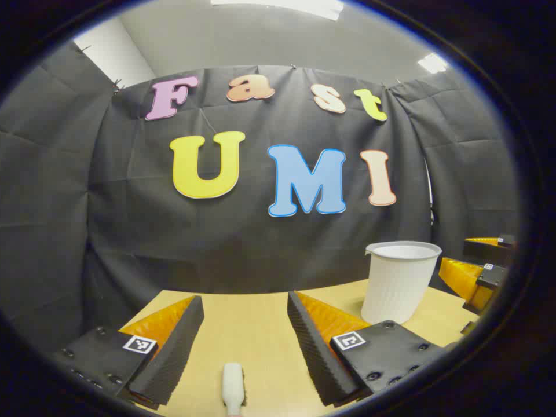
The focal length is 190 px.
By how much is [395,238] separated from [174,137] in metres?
0.935

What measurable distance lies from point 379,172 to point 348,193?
17.7 cm

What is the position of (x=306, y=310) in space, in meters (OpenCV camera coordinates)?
(0.023, 0.078, 0.108)

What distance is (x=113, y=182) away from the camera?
0.476m

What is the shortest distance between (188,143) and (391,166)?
770mm

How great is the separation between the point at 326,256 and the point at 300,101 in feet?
2.130

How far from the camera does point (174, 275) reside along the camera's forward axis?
19.92 inches

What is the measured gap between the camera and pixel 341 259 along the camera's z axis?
1.992 feet

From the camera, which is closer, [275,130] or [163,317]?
[163,317]

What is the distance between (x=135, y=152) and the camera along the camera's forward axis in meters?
0.499

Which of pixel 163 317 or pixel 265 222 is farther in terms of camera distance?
pixel 265 222

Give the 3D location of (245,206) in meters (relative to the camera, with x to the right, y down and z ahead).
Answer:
(-0.099, -0.007, 0.557)

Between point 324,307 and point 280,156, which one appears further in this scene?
point 280,156

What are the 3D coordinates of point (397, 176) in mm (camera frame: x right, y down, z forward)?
(494, -141, 631)

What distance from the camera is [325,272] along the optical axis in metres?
0.594

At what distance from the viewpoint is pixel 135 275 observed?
477 mm

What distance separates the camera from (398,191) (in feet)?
2.074

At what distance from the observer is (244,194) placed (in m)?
0.558

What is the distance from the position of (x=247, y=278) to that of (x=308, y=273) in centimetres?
20.4

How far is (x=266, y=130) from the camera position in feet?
1.882

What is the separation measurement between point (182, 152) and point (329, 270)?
676mm
